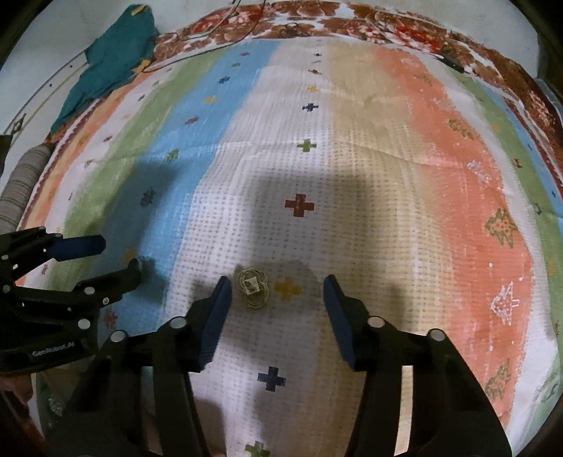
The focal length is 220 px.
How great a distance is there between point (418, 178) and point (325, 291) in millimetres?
123

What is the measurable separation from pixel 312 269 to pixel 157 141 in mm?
232

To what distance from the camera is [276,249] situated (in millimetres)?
138

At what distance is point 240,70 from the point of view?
10.95 inches

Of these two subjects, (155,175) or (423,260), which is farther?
(155,175)

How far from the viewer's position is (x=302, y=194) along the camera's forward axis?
0.503 ft

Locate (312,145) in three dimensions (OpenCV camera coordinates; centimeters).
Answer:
(2.7, -7.2, 17.3)

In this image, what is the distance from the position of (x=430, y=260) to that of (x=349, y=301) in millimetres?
79

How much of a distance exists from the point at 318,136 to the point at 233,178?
84 mm

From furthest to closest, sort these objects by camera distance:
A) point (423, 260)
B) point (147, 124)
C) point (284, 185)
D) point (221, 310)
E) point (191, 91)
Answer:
point (191, 91) → point (147, 124) → point (284, 185) → point (423, 260) → point (221, 310)

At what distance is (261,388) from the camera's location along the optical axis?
101 mm

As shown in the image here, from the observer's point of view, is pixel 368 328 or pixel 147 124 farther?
pixel 147 124

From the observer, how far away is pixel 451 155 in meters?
0.156

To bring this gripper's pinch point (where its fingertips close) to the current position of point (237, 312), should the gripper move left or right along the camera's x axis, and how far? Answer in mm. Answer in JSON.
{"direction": "left", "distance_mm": 27}

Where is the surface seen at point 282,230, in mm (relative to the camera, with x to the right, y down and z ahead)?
(1, 0, 143)

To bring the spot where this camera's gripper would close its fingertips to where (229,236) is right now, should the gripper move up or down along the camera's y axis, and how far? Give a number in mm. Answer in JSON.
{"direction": "up", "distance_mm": 32}

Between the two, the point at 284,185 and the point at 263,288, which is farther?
the point at 284,185

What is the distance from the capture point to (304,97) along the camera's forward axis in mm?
213

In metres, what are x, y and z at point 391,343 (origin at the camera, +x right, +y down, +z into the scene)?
(0.039, 0.040, 0.061)

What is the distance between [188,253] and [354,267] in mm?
113

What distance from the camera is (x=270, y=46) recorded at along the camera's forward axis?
0.331 metres

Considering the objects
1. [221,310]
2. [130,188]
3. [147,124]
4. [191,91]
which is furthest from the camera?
[191,91]

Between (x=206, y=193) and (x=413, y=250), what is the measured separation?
6.29 inches

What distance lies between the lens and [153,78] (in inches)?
13.85

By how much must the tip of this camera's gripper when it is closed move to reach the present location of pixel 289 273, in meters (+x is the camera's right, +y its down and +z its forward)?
(0.004, -0.010, 0.001)

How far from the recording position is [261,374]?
105 mm

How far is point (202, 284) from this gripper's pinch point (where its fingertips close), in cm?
5.3
